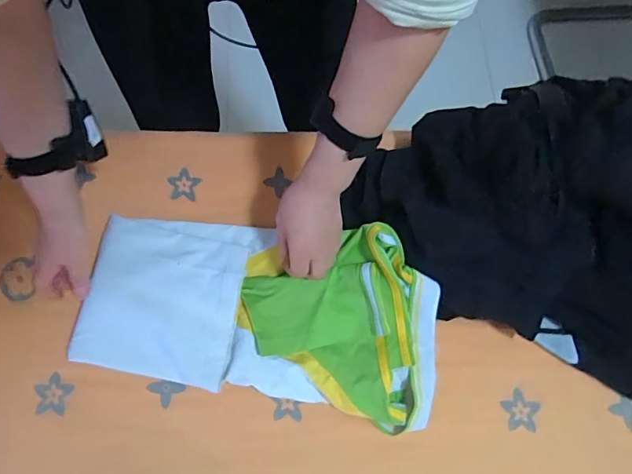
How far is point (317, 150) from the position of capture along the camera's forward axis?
1.585 feet

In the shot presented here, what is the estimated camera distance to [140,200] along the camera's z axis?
0.649m

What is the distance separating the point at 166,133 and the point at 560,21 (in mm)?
1119

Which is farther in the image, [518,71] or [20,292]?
[518,71]

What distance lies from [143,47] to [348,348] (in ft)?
1.577

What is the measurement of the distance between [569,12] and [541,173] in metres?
0.906

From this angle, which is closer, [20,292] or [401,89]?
[401,89]

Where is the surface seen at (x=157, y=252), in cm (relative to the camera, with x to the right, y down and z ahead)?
(-21.5, 2.1, 59.8)

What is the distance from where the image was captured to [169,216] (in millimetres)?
649

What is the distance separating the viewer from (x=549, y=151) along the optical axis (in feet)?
1.911

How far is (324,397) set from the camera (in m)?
0.569

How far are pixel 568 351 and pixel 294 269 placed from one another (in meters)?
0.367

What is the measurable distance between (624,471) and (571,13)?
3.635 feet

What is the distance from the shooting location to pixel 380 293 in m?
0.598

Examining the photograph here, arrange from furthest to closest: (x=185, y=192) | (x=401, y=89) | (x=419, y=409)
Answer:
(x=185, y=192) → (x=419, y=409) → (x=401, y=89)

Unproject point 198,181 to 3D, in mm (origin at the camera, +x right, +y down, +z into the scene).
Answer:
(-173, -81, 652)

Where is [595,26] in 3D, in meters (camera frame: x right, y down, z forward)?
(0.675, -0.513, 1.166)

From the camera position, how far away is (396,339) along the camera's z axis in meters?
0.596

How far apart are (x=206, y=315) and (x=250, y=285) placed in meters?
0.069

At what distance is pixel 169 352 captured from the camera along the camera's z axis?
0.555 m

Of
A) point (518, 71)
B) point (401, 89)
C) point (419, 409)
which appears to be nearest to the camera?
point (401, 89)

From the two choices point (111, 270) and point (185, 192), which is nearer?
point (111, 270)

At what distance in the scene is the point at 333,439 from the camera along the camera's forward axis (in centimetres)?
63.6
